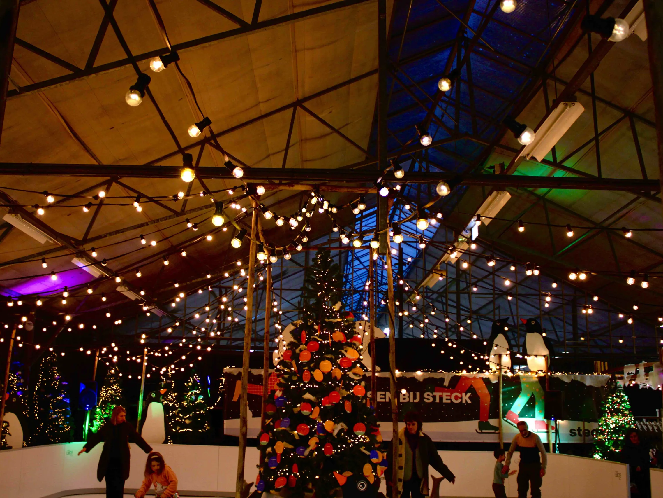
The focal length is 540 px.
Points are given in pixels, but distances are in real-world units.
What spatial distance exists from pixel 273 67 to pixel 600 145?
646cm

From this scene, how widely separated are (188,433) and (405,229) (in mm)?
11195

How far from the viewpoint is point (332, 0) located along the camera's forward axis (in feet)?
22.7

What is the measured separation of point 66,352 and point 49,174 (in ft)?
35.8

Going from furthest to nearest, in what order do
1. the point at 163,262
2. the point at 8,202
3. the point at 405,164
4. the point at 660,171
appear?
the point at 405,164 → the point at 163,262 → the point at 8,202 → the point at 660,171

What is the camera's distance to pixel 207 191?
7.09m

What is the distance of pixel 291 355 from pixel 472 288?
14565mm

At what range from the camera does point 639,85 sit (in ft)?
28.3

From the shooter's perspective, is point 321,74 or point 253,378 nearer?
point 321,74

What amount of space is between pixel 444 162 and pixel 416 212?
9988mm

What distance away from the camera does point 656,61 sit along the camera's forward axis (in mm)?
2221

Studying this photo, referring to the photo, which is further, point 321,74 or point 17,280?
point 17,280

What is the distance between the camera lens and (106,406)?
14.7 meters

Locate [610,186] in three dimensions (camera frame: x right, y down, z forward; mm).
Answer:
(3706, -824, 7284)

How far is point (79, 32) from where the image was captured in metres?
5.38

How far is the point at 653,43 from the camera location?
2.23 meters

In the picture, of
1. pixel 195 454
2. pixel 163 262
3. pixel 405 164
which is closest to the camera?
pixel 195 454

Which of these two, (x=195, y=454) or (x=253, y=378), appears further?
(x=253, y=378)

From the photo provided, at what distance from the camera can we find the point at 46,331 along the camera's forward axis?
14241 millimetres

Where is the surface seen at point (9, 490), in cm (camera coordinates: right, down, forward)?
(-444, 333, 738)

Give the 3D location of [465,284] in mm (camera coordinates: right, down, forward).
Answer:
(4985, 1300, 20278)

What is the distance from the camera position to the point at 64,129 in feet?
21.4

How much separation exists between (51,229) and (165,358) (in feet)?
36.2
